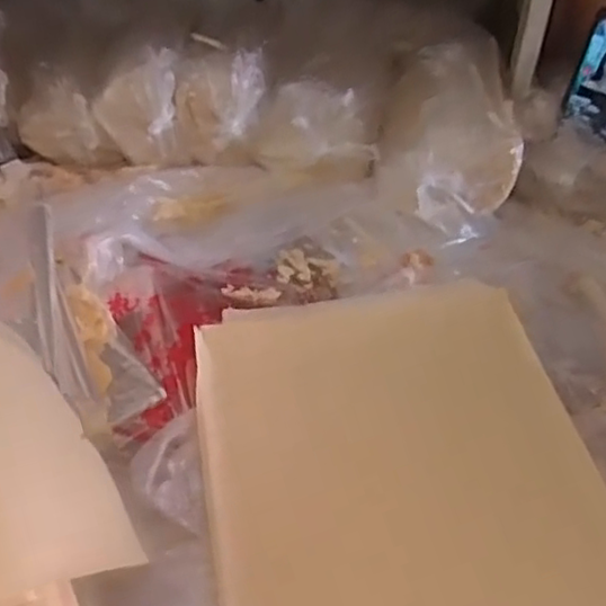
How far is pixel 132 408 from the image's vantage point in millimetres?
696

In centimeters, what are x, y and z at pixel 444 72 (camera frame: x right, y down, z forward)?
(18.0, -28.6, 94.7)

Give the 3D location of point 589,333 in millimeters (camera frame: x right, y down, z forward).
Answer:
(309, 35, 759)

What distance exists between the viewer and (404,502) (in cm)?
64.3

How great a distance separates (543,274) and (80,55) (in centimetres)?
68.4

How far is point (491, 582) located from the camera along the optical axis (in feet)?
1.904

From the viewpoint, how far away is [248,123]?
36.68 inches

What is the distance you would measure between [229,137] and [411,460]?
0.504 meters

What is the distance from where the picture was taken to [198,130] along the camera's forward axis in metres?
0.954

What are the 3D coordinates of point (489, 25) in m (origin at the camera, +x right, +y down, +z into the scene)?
(0.289, -0.421, 1.165)

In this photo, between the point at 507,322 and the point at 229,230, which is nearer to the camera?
the point at 507,322

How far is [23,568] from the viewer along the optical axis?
0.346 meters

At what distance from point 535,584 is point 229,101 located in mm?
662

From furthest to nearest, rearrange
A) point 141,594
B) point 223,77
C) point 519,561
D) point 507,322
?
point 223,77, point 507,322, point 519,561, point 141,594

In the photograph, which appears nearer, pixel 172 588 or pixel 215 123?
pixel 172 588

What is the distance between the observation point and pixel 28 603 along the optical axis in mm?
345

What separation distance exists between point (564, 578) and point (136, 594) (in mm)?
344

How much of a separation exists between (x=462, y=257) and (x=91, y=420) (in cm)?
46.4

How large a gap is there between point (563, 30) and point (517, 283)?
35.3 centimetres

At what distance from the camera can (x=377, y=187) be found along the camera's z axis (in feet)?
2.981

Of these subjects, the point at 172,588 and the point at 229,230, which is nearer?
the point at 172,588

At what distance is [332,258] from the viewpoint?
0.847 meters

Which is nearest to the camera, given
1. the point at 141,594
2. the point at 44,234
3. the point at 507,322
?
the point at 141,594
